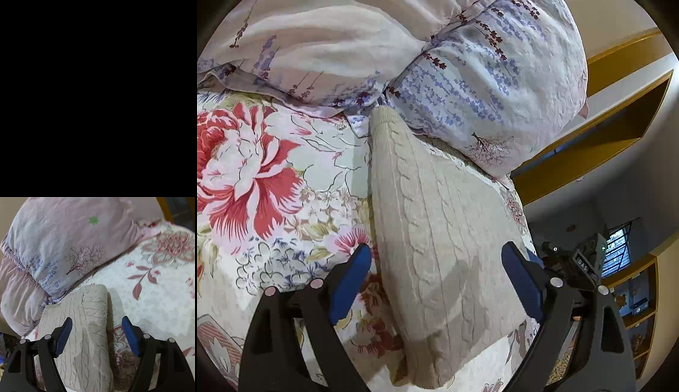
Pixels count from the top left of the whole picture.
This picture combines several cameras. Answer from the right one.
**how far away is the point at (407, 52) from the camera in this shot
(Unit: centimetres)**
14.7

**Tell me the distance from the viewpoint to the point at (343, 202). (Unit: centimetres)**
12.9

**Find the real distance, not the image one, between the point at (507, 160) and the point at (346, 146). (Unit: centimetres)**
32.9

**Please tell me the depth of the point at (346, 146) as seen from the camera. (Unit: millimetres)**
151

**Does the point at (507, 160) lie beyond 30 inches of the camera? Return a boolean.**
False

